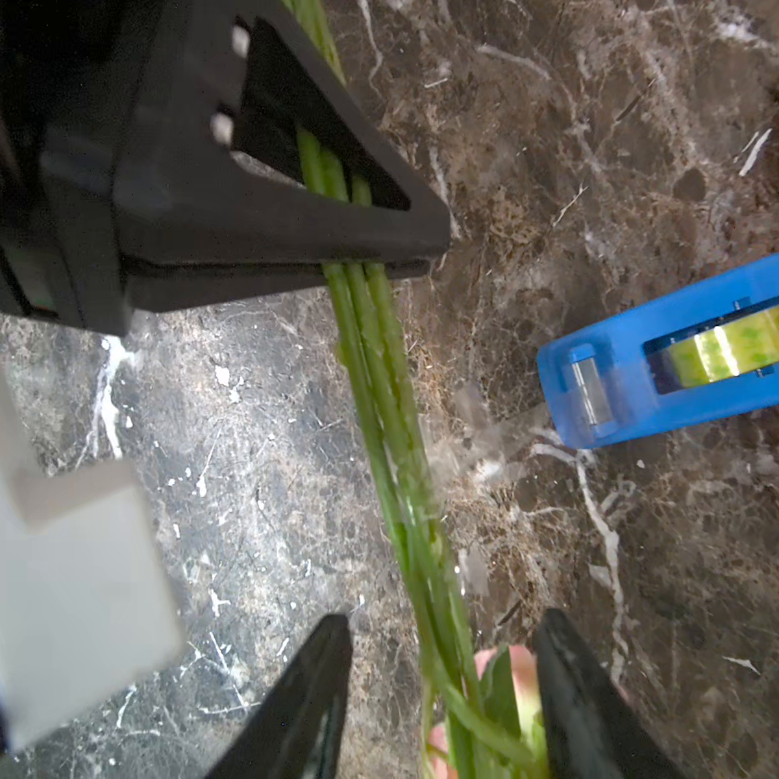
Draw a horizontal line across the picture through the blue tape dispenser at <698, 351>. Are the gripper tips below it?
yes
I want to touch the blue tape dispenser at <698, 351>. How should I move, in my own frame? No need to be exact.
right 10 centimetres, up 2 centimetres, forward 10 centimetres
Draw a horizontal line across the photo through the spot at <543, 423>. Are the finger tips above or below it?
below
